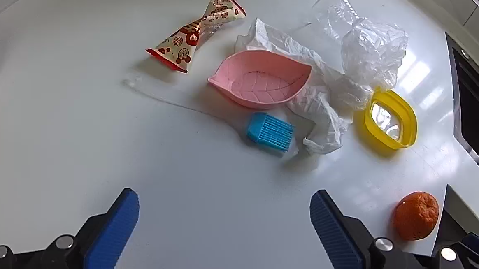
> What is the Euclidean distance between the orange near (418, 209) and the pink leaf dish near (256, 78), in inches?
The distance is about 7.9 inches.
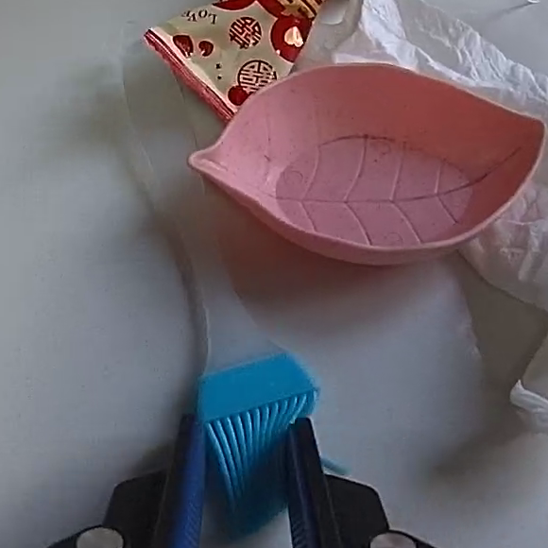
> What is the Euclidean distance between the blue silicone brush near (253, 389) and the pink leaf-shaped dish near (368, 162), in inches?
The distance is about 3.1 inches.
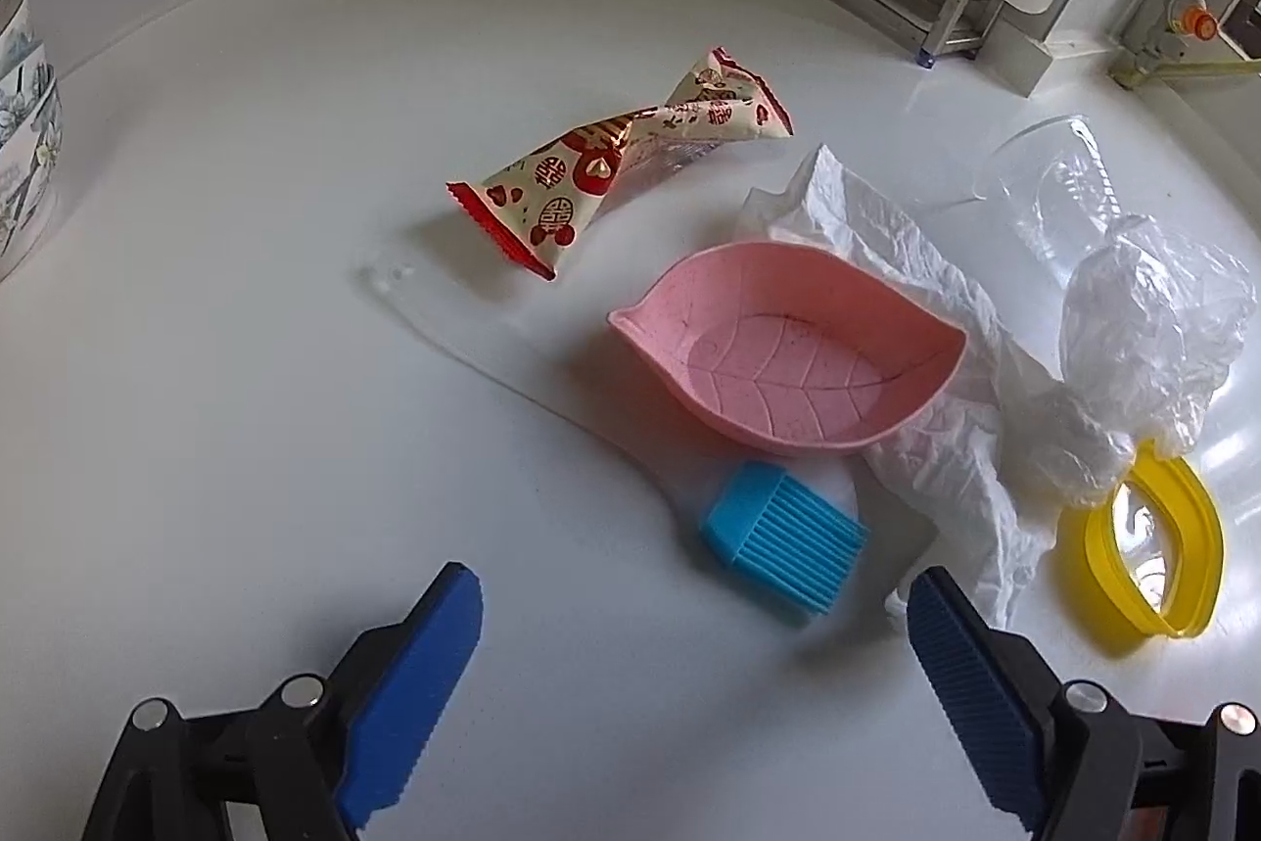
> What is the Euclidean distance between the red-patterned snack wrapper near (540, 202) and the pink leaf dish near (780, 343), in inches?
The distance is about 3.3 inches.
